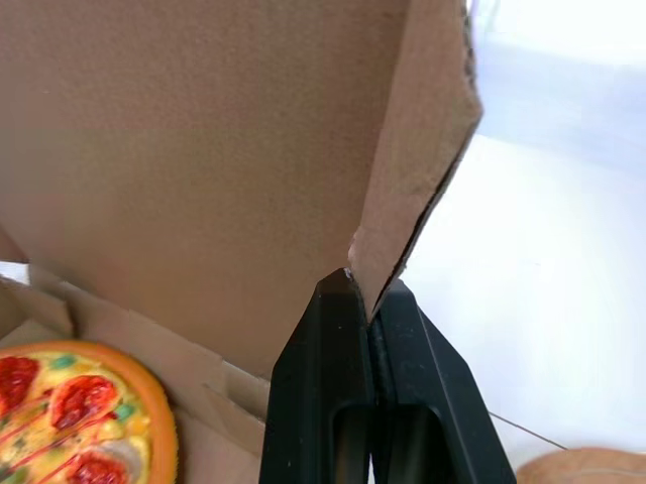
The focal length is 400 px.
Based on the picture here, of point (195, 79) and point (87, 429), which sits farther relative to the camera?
point (87, 429)

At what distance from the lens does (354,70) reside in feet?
0.268

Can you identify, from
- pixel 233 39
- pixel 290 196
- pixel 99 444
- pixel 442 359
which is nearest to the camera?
pixel 442 359

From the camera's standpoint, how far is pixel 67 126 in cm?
14.5

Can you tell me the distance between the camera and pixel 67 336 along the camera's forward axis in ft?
0.864

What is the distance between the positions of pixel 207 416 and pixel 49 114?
176 millimetres

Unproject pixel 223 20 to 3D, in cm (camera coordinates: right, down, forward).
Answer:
(-2.3, -5.2, 9.1)

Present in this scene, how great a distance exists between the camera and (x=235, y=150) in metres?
0.117

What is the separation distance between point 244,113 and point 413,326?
0.237 ft

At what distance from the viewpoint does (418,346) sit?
6.5 cm

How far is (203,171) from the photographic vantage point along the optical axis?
0.129m

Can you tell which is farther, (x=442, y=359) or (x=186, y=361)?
(x=186, y=361)

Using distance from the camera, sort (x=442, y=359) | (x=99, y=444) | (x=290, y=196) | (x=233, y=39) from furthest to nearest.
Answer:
(x=99, y=444)
(x=290, y=196)
(x=233, y=39)
(x=442, y=359)

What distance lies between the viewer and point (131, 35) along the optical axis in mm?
106

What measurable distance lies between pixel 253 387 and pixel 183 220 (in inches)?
4.45

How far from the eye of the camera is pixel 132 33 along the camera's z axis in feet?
0.345

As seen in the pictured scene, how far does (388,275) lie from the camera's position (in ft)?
0.220

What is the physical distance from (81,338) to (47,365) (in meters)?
0.028

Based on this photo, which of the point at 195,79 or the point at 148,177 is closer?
the point at 195,79

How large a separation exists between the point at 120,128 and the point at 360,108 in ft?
0.295

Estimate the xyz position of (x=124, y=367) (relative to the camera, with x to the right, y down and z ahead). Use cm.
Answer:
(-12.4, 7.7, 24.5)

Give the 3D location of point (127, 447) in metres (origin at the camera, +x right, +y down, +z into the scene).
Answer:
(-0.107, 0.111, 0.213)

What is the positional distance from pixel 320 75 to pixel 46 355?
0.255m
